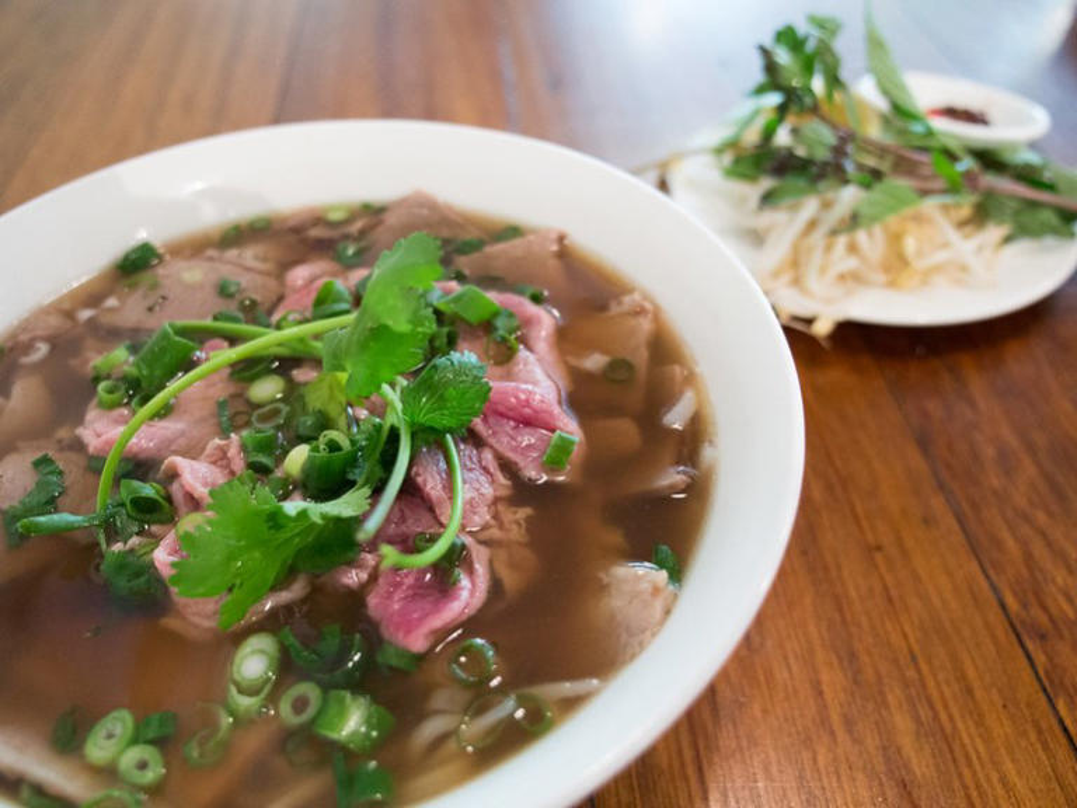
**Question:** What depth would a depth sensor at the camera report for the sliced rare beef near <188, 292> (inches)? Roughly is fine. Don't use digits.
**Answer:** twelve inches

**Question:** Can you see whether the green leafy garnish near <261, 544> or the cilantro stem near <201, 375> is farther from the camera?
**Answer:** the cilantro stem

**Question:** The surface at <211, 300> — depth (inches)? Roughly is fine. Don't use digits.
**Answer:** twelve inches

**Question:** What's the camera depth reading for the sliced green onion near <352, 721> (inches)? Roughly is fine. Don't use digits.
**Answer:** eight inches

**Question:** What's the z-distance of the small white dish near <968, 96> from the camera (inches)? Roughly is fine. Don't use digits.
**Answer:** seventeen inches

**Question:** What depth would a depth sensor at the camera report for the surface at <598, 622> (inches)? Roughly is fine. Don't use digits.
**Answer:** nine inches

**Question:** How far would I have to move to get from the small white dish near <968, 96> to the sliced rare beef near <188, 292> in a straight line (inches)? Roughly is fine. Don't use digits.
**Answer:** thirteen inches

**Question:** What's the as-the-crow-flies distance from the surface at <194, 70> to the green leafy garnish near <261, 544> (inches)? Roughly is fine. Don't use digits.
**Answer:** thirteen inches

